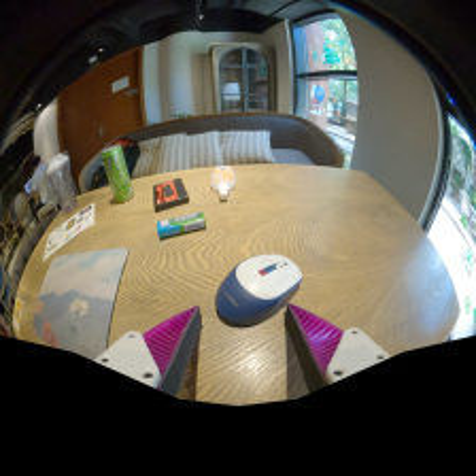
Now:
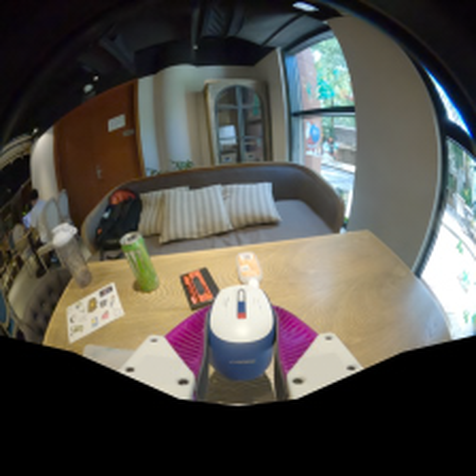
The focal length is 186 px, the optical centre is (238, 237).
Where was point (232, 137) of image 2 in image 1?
[236, 93]
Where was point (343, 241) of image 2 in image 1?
[333, 172]
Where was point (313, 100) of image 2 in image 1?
[319, 64]
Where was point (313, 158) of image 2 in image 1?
[317, 117]
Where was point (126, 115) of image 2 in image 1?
[130, 77]
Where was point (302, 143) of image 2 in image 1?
[307, 102]
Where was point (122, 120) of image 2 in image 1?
[126, 81]
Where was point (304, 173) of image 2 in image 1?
[303, 124]
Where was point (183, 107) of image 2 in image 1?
[188, 66]
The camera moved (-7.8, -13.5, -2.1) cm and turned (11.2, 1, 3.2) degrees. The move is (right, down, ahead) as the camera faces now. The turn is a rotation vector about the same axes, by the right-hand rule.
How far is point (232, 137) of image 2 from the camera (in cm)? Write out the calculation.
Same point in image 1: (236, 93)
Lens distortion: too large to triangulate
Estimated depth ≈ 223.2 cm
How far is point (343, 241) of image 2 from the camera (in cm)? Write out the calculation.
Same point in image 1: (333, 172)
Lens distortion: too large to triangulate
Estimated depth ≈ 57.6 cm
